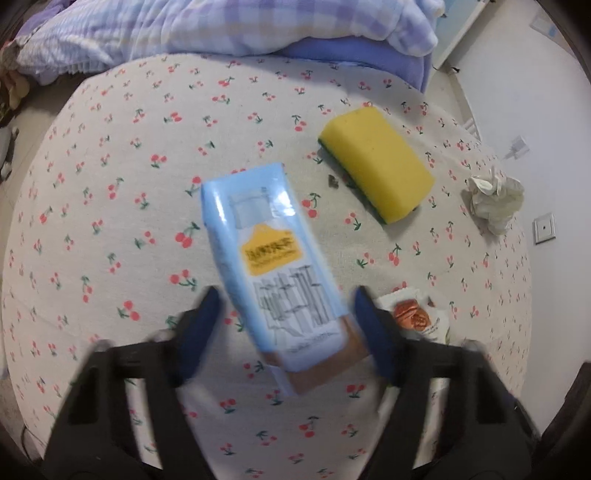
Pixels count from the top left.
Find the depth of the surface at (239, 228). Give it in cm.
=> 10.6
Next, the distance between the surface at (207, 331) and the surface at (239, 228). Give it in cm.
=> 5.1
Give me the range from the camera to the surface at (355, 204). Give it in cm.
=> 16.4
